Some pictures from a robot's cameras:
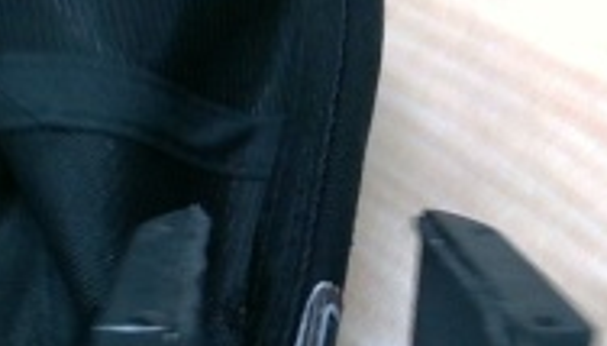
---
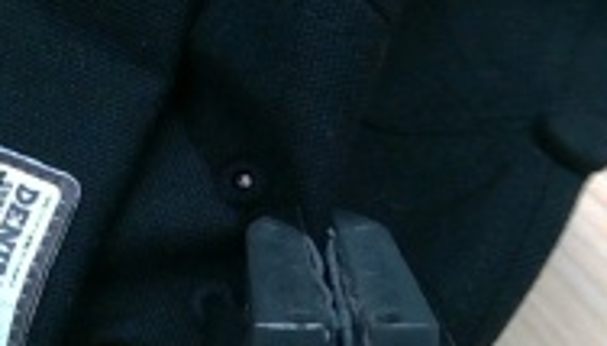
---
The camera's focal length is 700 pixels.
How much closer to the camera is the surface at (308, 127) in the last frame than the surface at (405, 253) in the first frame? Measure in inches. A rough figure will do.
2 inches.

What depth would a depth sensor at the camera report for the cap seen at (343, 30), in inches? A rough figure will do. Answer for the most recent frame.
4 inches.

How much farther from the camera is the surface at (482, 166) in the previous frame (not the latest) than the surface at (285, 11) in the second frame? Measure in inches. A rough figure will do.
3 inches.

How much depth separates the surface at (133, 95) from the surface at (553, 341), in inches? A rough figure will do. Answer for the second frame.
4 inches.

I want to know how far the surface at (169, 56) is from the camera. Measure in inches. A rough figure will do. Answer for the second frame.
4 inches.

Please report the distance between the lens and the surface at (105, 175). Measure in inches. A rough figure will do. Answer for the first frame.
5 inches.

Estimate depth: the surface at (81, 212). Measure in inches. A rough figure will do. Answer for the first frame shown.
5 inches.

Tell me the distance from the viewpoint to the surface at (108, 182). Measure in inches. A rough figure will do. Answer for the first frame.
5 inches.

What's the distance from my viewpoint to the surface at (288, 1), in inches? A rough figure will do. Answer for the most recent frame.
4 inches.

